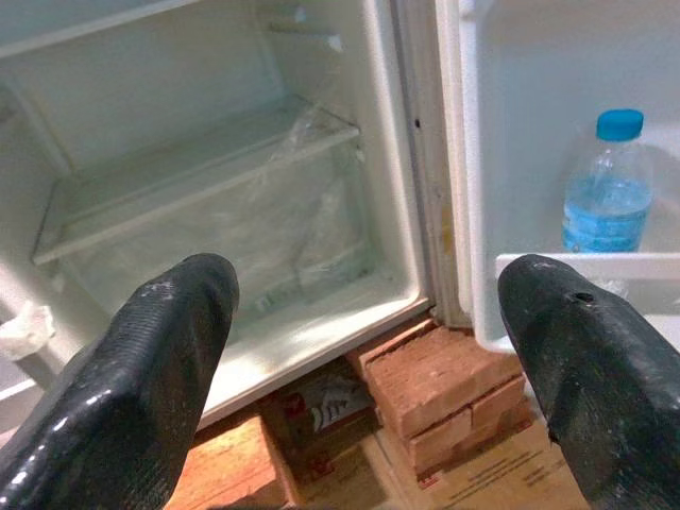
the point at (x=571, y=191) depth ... 37cm
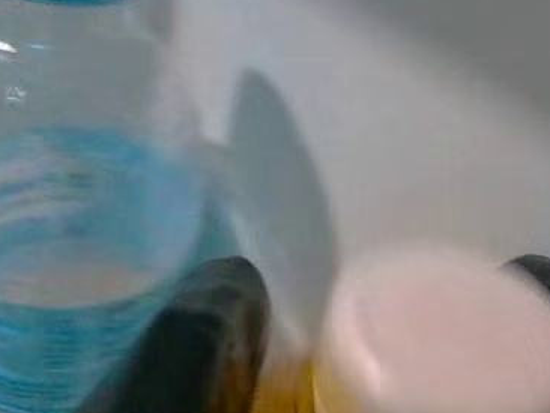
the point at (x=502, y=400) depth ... 6cm
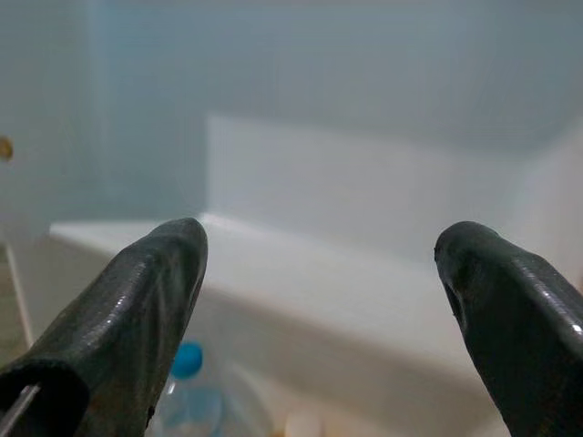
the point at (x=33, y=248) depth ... 27cm
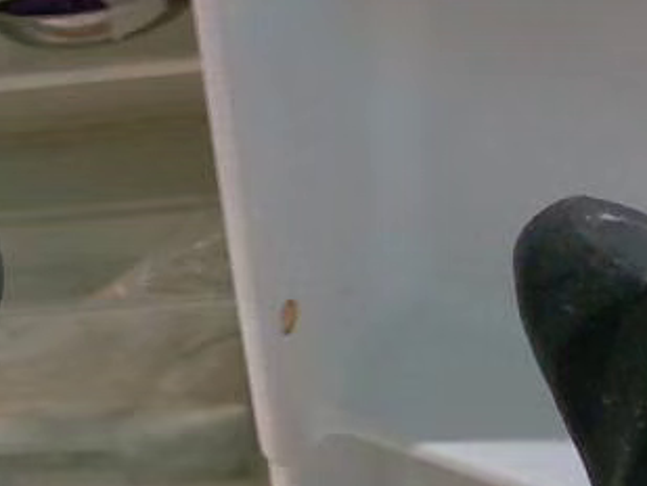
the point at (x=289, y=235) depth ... 29cm
